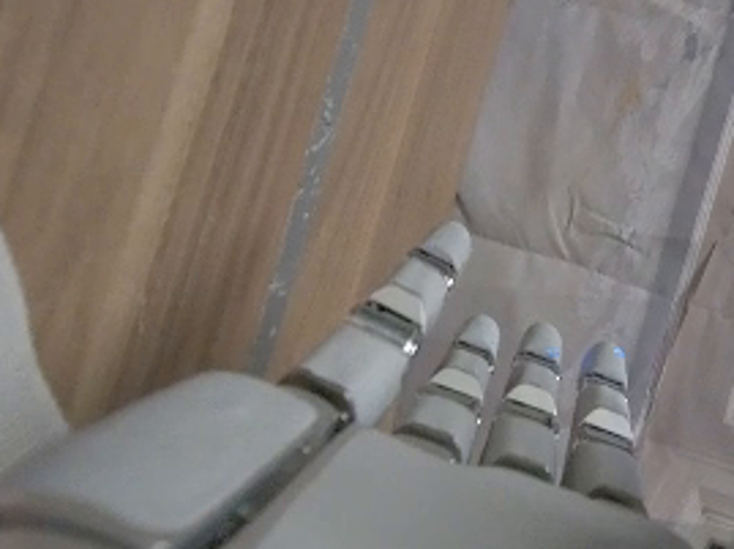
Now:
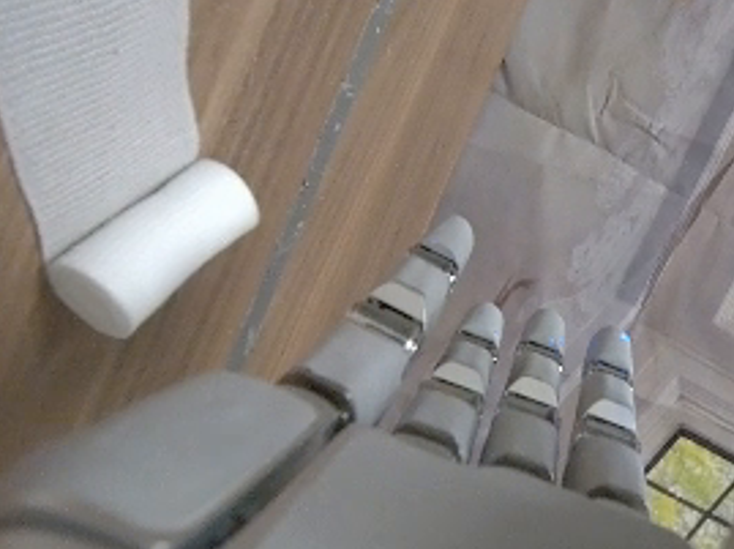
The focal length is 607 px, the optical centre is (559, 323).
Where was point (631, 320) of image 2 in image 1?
[636, 437]
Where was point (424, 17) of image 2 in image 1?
[359, 189]
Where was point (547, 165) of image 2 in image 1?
[519, 291]
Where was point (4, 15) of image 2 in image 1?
out of view
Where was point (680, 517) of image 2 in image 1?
out of view
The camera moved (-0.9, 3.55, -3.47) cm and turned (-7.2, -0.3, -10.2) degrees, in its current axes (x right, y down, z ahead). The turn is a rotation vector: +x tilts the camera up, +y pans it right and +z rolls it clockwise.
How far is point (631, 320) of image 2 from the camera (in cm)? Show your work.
In image 1: (636, 437)
Lens distortion: small, but non-square pixels can throw off triangulation
Depth by eye ≈ 53.3 cm
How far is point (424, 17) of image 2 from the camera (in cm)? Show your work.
In image 1: (359, 189)
Lens distortion: small, but non-square pixels can throw off triangulation
Depth by eye ≈ 31.8 cm
